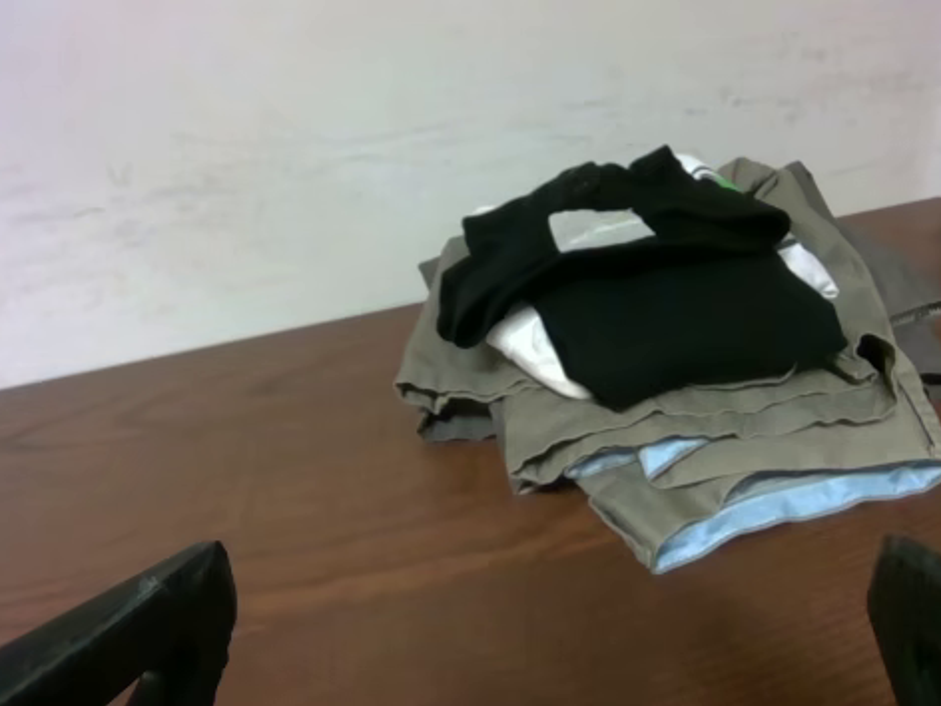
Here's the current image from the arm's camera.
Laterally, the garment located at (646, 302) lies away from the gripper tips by fifty-two millimetres right.
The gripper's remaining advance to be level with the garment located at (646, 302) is two hundred fifty-five millimetres.
